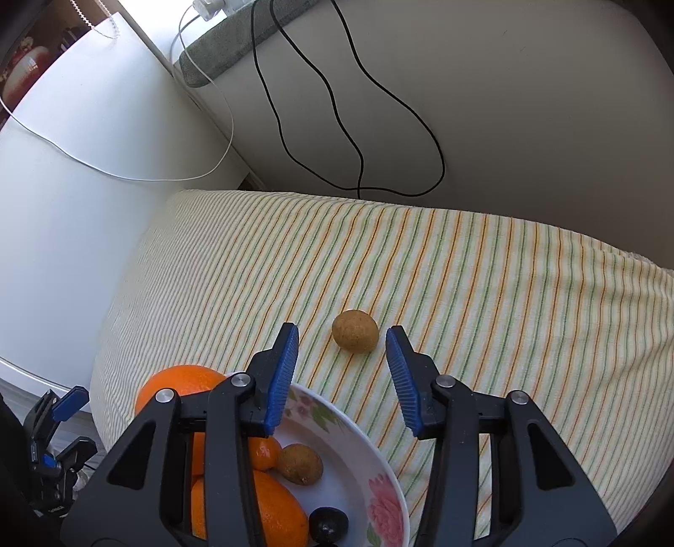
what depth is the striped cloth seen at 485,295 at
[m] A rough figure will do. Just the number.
0.14
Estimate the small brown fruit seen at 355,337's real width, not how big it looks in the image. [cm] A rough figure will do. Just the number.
3
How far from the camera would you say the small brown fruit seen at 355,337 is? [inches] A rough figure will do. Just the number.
6
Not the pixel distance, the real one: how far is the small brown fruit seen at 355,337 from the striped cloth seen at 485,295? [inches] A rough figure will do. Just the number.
3
